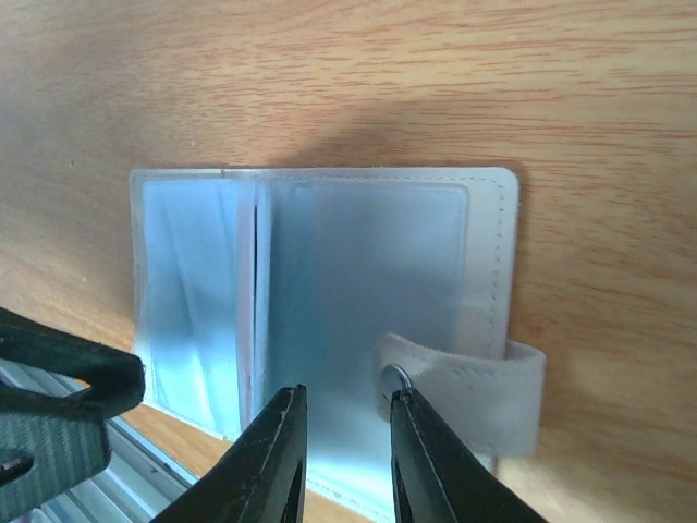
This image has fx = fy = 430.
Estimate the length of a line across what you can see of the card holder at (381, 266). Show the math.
True size ≈ 10.4 cm
Edge pixels: (336, 169), (339, 501)
Size in the image = √((339 − 336)² + (501 − 169)²) = 332 px
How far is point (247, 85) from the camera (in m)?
0.14
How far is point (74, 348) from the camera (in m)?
0.13
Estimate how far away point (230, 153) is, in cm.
15.2
